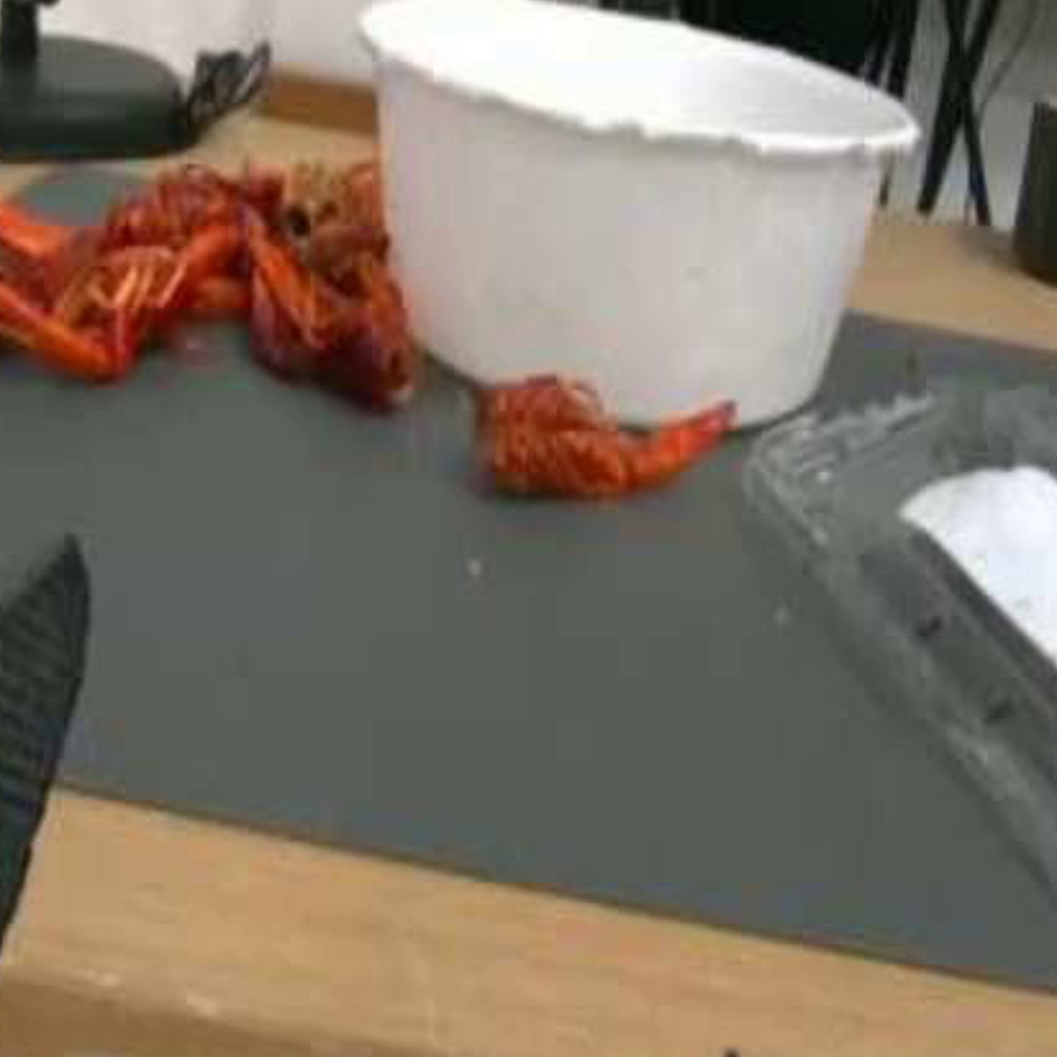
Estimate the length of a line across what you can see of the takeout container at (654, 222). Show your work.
Real size: about 18.0 cm
Edge pixels: (383, 151), (852, 274)
Apparent size = sqrt((852 - 383)^2 + (274 - 151)^2) = 485 px
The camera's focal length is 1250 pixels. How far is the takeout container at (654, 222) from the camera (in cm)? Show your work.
Depth = focal length * real size / apparent size = 1250 * 18.0 / 485 = 46.4 cm
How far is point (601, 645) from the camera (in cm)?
34.5
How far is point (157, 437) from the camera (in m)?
0.41
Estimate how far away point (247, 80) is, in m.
0.78
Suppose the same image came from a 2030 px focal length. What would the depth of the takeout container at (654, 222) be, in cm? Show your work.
Depth = focal length * real size / apparent size = 2030 * 18.0 / 485 = 75.3 cm
